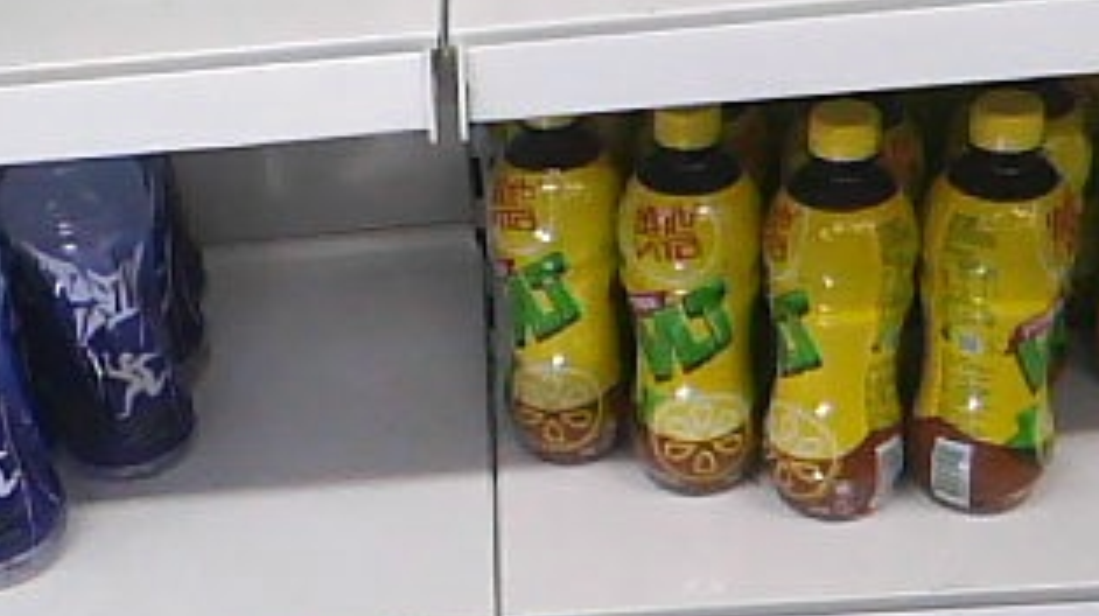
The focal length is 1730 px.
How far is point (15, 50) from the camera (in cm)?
64.9
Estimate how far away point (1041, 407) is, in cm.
79.7
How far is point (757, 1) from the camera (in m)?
0.63
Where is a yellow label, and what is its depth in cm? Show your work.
Location: (995, 257)
Edges: (924, 314), (1054, 322)
Size in the image = √((1054 − 924)² + (322 − 314)²) = 130 px
Real size ≈ 5.5 cm
Depth = focal length × real size / size in the image = 1730 × 5.5 / 130 = 73.2 cm
